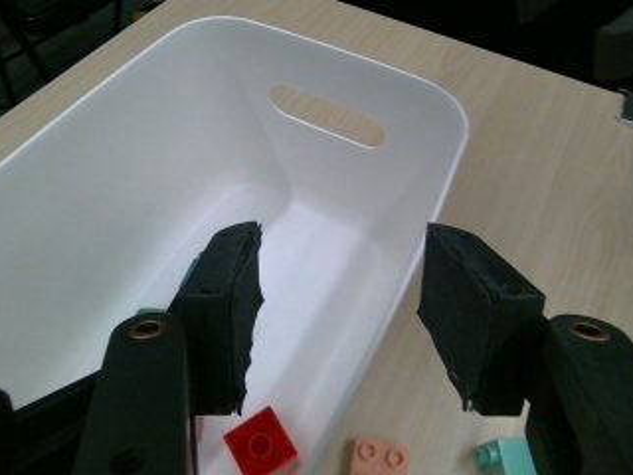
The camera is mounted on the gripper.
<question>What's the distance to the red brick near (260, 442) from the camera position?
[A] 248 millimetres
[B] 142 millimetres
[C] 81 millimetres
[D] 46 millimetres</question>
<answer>[A] 248 millimetres</answer>
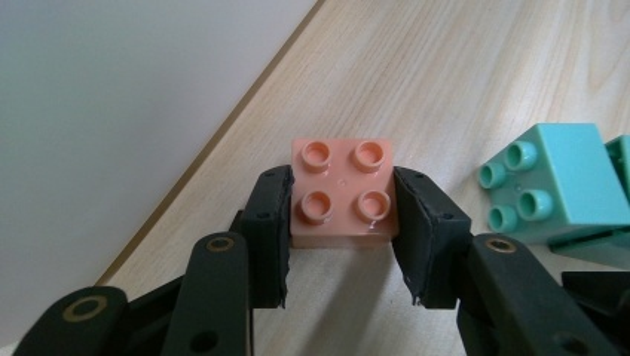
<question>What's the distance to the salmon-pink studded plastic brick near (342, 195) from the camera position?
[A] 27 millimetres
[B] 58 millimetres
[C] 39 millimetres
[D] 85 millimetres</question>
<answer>[D] 85 millimetres</answer>
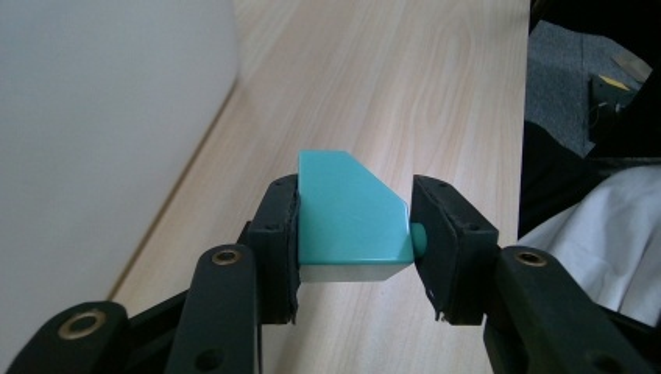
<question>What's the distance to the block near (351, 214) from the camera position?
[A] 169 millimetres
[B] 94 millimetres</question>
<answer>[B] 94 millimetres</answer>
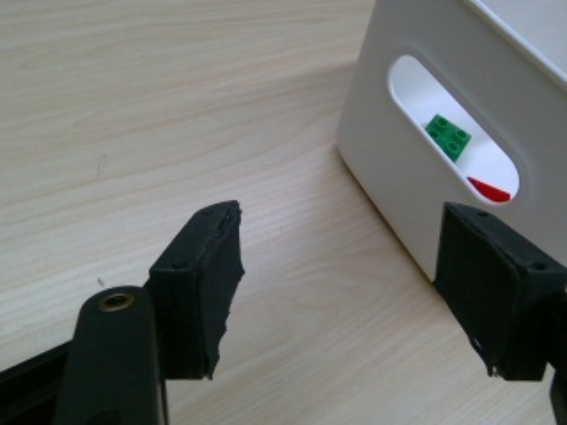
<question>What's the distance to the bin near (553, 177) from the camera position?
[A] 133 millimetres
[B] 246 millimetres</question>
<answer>[A] 133 millimetres</answer>
